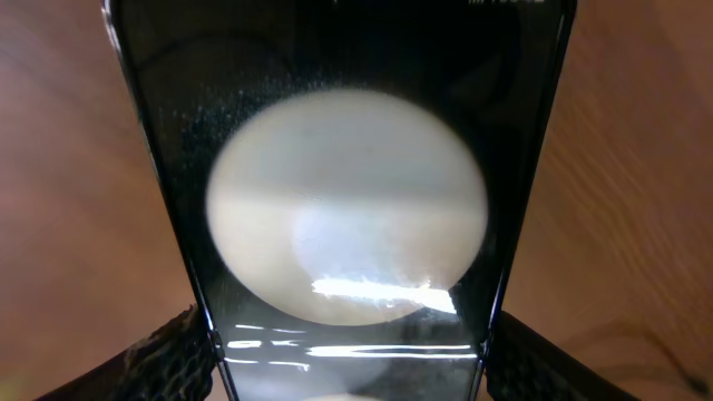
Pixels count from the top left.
<question>What's the range from the camera to the point at x=487, y=262? Round it. Tell me briefly.</question>
<answer>The camera is separated from the point at x=487, y=262 by 8 cm.</answer>
<question>What's the range from the camera to the point at x=459, y=318? Round it. Tell me briefly.</question>
<answer>The camera is separated from the point at x=459, y=318 by 9 cm.</answer>
<question>What's the range from the camera to the point at x=324, y=217? Round it. Tell me briefly.</question>
<answer>The camera is separated from the point at x=324, y=217 by 7 cm.</answer>
<question>What's the range from the camera to the point at x=223, y=261? Round it. Tell me briefly.</question>
<answer>The camera is separated from the point at x=223, y=261 by 8 cm.</answer>
<question>What's the range from the camera to the point at x=646, y=364? Round it. Tell me briefly.</question>
<answer>The camera is separated from the point at x=646, y=364 by 34 cm.</answer>
